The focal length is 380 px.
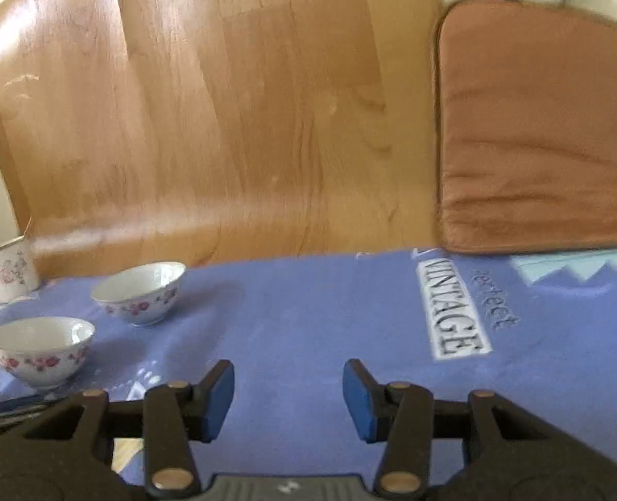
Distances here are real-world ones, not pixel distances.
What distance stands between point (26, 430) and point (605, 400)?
23.0 centimetres

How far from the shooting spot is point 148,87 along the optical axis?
0.467 m

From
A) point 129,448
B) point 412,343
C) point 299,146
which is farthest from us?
point 299,146

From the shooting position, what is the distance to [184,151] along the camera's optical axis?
49.3cm

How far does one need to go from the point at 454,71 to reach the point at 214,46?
0.294 meters

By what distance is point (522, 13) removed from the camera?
34.0 centimetres

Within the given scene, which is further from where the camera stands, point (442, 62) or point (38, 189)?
point (38, 189)

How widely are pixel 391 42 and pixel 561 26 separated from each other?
224 millimetres

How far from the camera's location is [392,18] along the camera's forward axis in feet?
1.273

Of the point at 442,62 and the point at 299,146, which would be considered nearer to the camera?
the point at 442,62

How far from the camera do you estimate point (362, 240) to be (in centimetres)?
46.6

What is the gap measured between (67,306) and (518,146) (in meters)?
0.572

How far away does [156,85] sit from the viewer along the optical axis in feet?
1.523

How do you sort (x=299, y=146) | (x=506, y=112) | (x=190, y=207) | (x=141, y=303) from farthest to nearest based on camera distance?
(x=190, y=207)
(x=299, y=146)
(x=506, y=112)
(x=141, y=303)

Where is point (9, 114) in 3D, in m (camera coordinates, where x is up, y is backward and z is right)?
(0.254, -0.496, -0.521)

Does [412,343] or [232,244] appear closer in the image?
[412,343]

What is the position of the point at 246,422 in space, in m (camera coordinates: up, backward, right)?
(-0.091, -0.187, -0.032)

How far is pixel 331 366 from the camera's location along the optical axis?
0.741ft

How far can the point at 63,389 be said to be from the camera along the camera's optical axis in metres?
0.232

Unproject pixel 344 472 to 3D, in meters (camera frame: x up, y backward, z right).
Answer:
(-0.095, -0.146, 0.017)

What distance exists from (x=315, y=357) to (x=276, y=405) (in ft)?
0.163

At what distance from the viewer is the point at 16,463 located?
4.5cm

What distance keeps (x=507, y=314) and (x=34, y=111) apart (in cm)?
70.3
